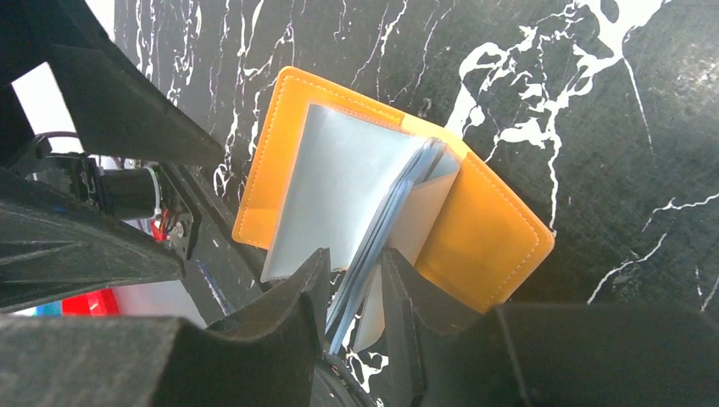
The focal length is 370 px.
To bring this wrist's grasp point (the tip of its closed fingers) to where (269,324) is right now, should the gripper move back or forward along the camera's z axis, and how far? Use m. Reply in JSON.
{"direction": "back", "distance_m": 0.078}

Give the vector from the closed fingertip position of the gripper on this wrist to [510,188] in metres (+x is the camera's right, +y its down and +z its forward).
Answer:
(0.068, -0.027, 0.011)

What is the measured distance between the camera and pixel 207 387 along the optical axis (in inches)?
1.55

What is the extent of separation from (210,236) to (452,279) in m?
0.294

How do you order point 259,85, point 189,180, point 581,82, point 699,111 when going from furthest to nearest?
point 189,180 → point 259,85 → point 581,82 → point 699,111

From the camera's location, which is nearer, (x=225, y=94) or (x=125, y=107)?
(x=125, y=107)

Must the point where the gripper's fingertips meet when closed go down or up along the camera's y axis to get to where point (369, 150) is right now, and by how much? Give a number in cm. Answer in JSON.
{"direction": "up", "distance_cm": 4.6}

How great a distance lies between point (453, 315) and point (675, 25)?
0.122m

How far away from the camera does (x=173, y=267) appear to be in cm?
14.7

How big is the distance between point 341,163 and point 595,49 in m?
0.111

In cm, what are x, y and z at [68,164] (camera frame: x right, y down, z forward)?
(-29.3, -4.3, 36.4)

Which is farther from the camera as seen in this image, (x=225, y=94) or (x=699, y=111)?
(x=225, y=94)

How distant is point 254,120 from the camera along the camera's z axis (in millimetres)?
297

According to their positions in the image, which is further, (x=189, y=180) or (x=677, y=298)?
(x=189, y=180)

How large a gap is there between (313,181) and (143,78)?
0.105 m

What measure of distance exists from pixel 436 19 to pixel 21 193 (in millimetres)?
178

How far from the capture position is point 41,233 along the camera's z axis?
4.90 inches

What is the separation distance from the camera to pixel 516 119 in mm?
155

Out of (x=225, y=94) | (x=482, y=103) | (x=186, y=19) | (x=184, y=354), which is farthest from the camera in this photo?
(x=186, y=19)

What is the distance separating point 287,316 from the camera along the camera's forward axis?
77 mm

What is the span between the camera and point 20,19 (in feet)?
0.518

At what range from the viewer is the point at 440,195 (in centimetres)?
16.5

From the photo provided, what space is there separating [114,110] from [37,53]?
36 mm

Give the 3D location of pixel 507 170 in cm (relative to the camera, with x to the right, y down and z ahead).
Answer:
(6.4, -1.6, 16.0)

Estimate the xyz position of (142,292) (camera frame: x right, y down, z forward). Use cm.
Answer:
(-34.9, 13.6, 58.5)

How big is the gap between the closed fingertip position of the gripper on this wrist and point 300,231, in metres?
0.049

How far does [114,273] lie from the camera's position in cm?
14.2
